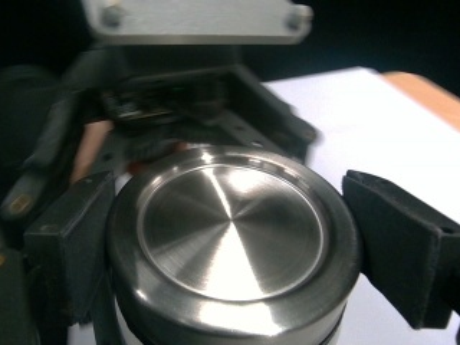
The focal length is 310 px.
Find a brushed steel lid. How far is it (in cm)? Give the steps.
Pixel: (233, 245)
Edge pixels: (109, 245), (358, 245)
Size in the image = 358 − 109 = 249 px
Actual size ≈ 6.5 cm
Distance = focal length × actual size / size in the image = 310 × 6.5 / 249 = 8.1 cm
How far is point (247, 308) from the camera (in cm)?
7.1
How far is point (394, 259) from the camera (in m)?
0.08
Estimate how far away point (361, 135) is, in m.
0.43
